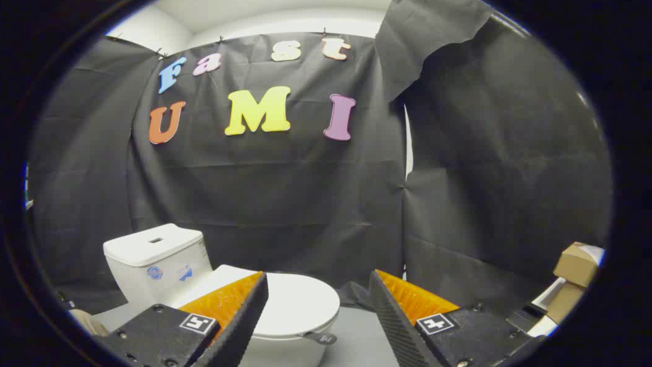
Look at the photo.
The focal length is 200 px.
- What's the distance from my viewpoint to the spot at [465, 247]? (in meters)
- 0.558m
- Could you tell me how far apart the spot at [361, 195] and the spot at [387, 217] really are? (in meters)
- 0.198m
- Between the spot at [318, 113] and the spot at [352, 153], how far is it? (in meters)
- 0.325m
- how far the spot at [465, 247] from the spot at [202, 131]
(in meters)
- 1.488m
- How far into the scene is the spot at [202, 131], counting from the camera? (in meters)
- 1.006m
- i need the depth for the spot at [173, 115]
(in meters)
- 0.966m
